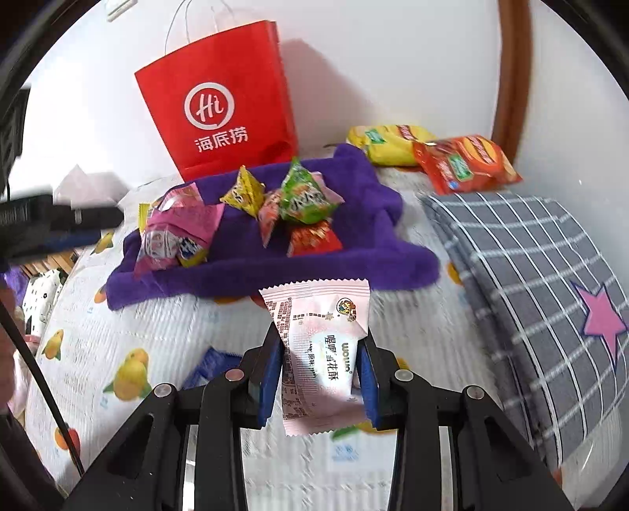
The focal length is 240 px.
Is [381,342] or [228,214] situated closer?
[381,342]

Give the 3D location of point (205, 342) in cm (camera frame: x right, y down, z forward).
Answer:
(-10.7, 7.0, 20.2)

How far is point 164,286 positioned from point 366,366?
0.233 m

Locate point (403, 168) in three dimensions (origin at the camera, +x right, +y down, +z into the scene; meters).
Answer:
(0.145, -0.174, 0.378)

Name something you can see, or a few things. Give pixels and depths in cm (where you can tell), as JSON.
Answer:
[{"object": "purple towel", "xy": [354, 267], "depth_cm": 20.9}, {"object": "yellow chip bag", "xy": [389, 146], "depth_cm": 34.9}, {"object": "grey checked cushion", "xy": [531, 275]}, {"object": "pale pink snack packet", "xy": [319, 354], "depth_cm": 9.7}, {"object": "red paper bag", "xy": [220, 79], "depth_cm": 24.9}, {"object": "red chip bag", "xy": [468, 161], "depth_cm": 29.1}]

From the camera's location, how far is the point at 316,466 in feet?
0.413

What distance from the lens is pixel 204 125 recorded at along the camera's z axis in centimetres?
31.0

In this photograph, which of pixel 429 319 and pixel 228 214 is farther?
pixel 228 214

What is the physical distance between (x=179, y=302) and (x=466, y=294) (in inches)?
11.83

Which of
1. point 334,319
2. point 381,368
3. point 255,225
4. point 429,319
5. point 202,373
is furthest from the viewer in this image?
point 255,225

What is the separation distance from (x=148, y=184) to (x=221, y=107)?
0.350 metres

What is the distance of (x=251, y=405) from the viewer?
0.224 feet

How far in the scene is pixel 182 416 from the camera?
62 mm

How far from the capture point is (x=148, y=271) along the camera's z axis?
0.219 m

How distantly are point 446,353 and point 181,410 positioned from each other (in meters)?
0.188

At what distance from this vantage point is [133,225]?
14.46 inches

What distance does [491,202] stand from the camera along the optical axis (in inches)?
9.92

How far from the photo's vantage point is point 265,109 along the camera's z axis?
0.996 feet
